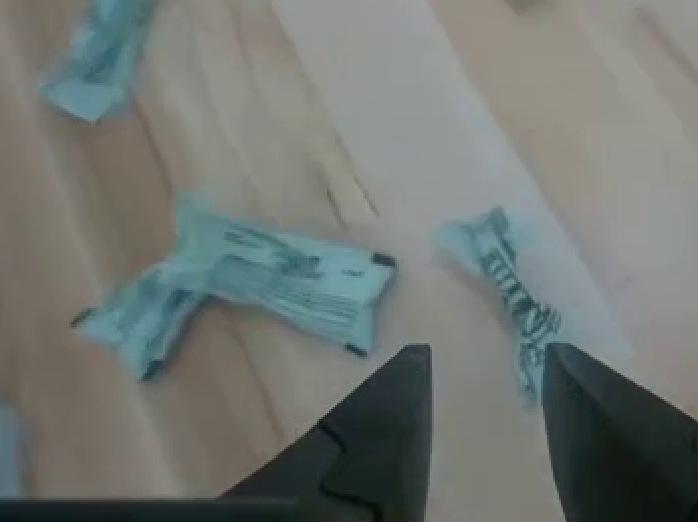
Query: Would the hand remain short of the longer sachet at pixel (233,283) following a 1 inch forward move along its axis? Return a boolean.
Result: True
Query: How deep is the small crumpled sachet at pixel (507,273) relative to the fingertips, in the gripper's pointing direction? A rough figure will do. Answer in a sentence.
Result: The small crumpled sachet at pixel (507,273) is 2 inches ahead.
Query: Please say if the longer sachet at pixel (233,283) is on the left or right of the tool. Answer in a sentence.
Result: I'm going with left.
